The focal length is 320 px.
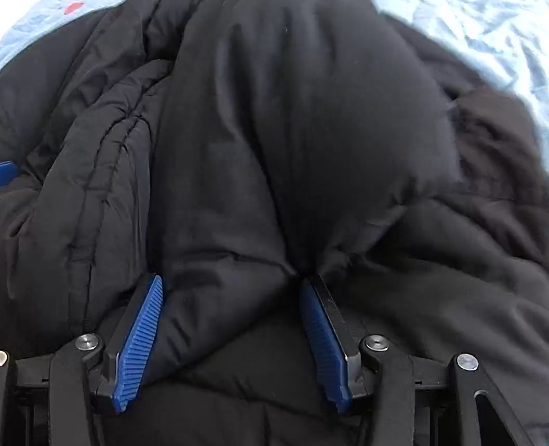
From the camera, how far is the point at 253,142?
116 millimetres

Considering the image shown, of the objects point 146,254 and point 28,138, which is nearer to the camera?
point 146,254

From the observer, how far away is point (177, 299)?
108 millimetres

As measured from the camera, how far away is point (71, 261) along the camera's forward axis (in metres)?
0.093

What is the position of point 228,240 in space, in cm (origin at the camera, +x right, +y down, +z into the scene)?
(-1.6, 0.6, 11.1)

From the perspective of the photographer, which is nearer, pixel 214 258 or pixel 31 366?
pixel 31 366

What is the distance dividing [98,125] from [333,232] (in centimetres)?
10.3

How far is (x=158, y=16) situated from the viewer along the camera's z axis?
154 millimetres

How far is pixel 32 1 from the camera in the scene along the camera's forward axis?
729 millimetres

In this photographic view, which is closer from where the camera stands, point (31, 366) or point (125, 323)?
point (31, 366)

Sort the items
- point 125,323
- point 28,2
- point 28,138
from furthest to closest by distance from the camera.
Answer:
point 28,2 > point 28,138 > point 125,323

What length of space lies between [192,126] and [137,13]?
111 mm

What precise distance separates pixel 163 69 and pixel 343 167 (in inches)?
4.45

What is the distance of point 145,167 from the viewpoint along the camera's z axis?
0.117m

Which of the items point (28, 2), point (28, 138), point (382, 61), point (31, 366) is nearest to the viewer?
point (31, 366)

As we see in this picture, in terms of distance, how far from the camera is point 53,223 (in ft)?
0.305

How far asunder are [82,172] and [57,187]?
0.011 m

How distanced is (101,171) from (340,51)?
10.1cm

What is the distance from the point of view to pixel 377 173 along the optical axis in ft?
0.326

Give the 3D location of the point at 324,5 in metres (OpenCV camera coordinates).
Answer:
(0.024, -0.090, 0.111)

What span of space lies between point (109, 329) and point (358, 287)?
0.297 feet

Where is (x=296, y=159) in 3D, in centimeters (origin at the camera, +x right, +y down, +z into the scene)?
(0.8, -2.2, 11.1)

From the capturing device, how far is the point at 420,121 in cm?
9.8
